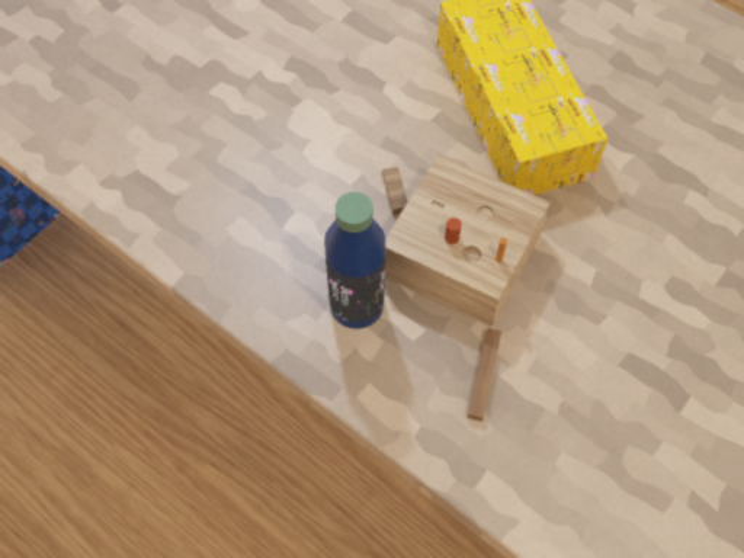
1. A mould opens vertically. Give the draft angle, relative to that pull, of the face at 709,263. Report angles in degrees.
90
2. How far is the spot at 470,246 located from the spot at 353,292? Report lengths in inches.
4.7
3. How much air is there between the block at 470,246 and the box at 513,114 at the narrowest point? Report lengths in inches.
0.8
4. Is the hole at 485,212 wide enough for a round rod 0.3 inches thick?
Yes
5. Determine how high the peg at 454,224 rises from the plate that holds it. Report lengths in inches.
0.9
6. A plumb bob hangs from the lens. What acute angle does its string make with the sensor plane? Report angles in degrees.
61
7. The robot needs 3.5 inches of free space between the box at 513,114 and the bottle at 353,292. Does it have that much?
Yes
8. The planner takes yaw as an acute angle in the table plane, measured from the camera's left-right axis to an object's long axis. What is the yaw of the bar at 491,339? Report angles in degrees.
75
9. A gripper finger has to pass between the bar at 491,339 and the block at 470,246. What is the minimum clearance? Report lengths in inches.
0.2
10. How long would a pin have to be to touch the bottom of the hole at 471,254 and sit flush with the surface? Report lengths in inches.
0.3
